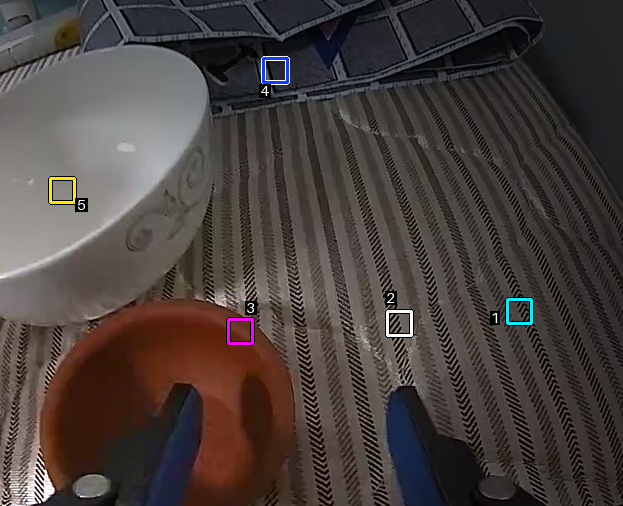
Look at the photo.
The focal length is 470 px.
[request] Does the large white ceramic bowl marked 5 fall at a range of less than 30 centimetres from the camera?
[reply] Yes.
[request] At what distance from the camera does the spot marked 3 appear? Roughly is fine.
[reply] Approximately 13 centimetres.
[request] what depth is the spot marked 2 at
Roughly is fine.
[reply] Approximately 16 centimetres.
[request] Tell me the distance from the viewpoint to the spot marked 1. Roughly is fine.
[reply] Approximately 16 centimetres.
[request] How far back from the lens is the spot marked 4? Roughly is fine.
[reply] Approximately 24 centimetres.
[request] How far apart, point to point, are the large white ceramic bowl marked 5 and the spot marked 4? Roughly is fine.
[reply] Approximately 13 centimetres.
